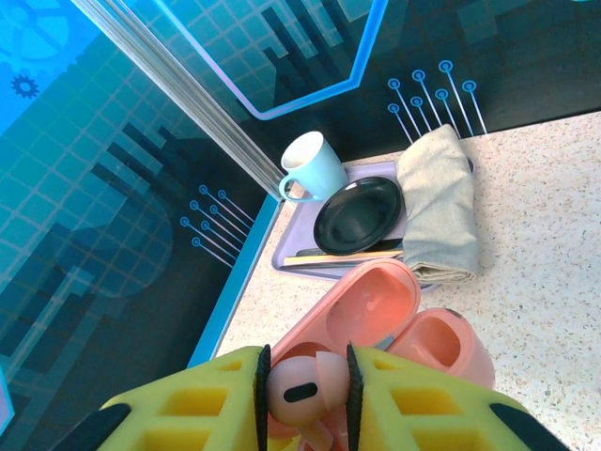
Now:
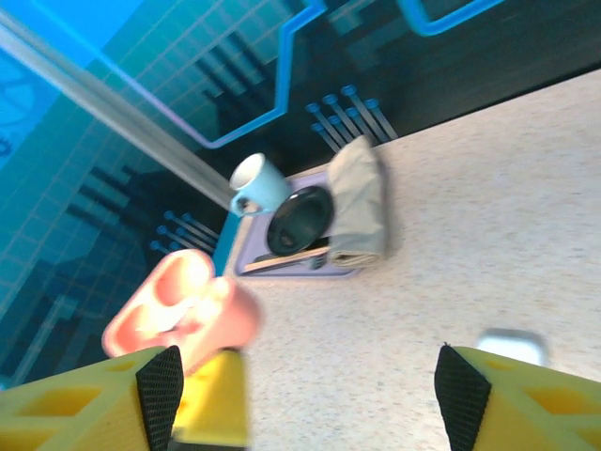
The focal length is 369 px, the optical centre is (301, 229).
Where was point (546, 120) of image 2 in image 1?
out of view
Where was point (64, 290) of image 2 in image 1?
[79, 262]
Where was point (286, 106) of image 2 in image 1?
[361, 79]
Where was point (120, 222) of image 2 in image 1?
[150, 191]
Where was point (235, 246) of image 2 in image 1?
[273, 234]
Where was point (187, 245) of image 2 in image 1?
[219, 226]
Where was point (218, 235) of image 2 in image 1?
[253, 219]
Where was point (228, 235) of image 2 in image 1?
[264, 220]
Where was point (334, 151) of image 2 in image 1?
[409, 139]
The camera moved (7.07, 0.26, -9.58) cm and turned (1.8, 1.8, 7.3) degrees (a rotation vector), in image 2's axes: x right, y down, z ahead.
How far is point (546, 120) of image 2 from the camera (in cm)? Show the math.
Match in image 1: out of view, so can't triangulate
Depth ≈ 47.3 cm
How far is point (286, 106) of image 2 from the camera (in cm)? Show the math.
Match in image 1: (361, 79)
Lens distortion: small
With the camera's turn undone = (361, 79) rotated by (-1.8, -1.8, -7.3) degrees = (330, 87)
Parallax in x = 330 - 286 = 44 px
Pixels from centre = 330 - 301 = 29 px
Depth = (focal length · move right - pixels from centre · move ahead) / parallax = (369 · 7.07 - 29 · (-9.58)) / 44 = (2608.83 - (-277.82)) / 44 = 2886.65 / 44 = 65.6 cm
